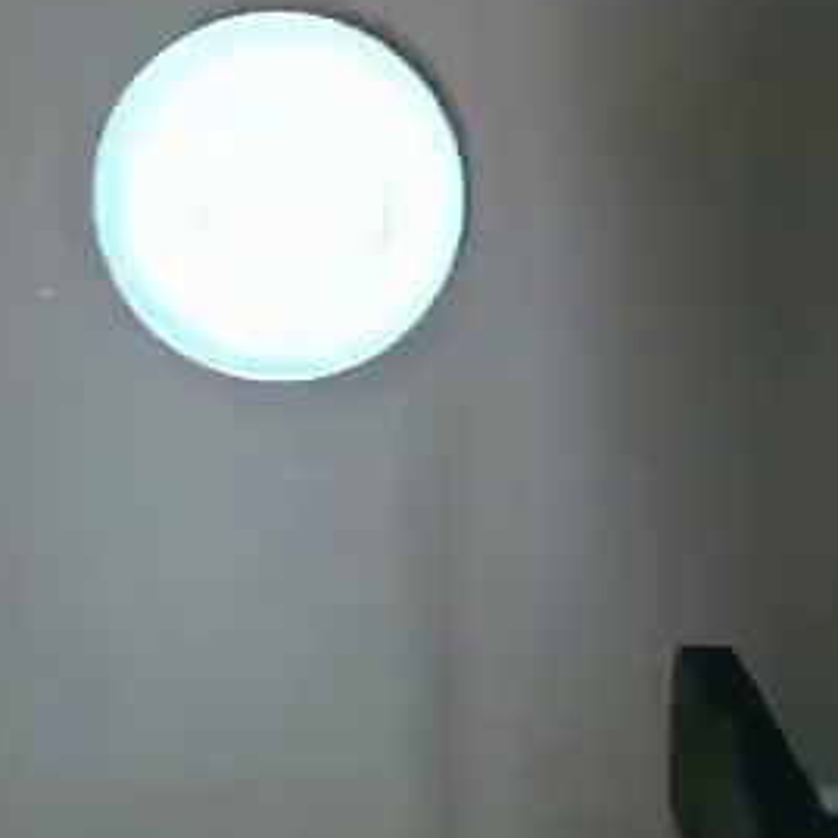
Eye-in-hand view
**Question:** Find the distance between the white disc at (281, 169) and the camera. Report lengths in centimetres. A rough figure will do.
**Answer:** Looks like 62 cm.

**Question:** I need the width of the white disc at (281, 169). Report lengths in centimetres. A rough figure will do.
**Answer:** That'd be about 19 cm.

